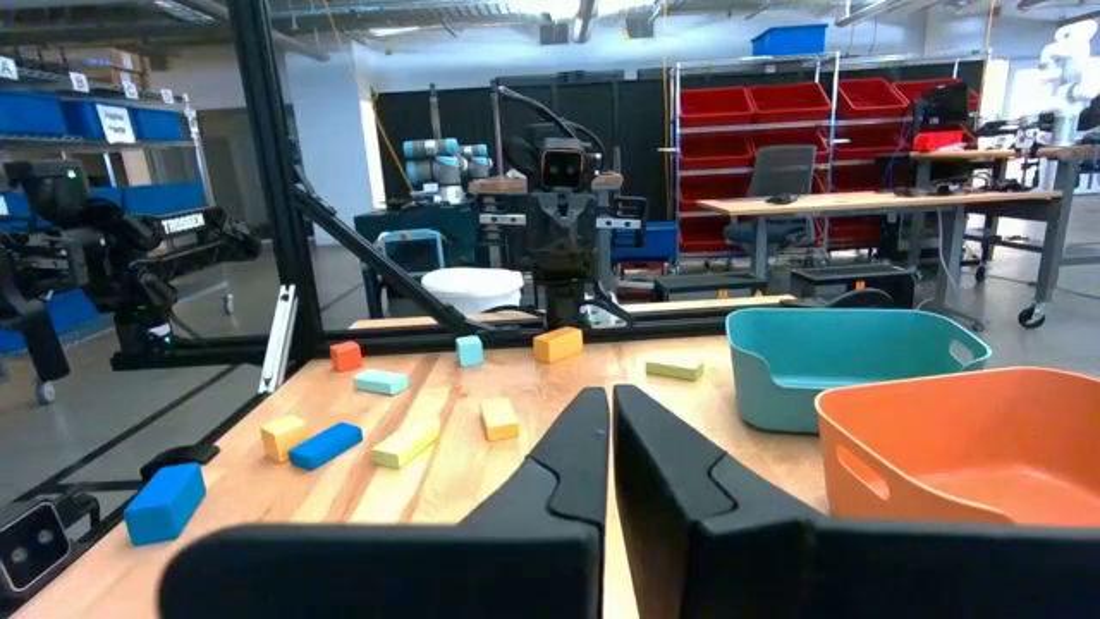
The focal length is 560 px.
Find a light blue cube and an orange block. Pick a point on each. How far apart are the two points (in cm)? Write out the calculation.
Light blue cube: pixel (375, 380), depth ≈ 64.5 cm
Orange block: pixel (559, 344), depth ≈ 71.0 cm
Offset across the image ≈ 21.7 cm
Depth offset = 71.0 − 64.5 = 6.5 cm
Straight-line distance = √(offset across the image² + depth offset²) = √(21.7² + 6.5²) = 22.7 cm
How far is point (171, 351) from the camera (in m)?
0.781
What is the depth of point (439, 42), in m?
4.930
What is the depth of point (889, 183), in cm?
389.2
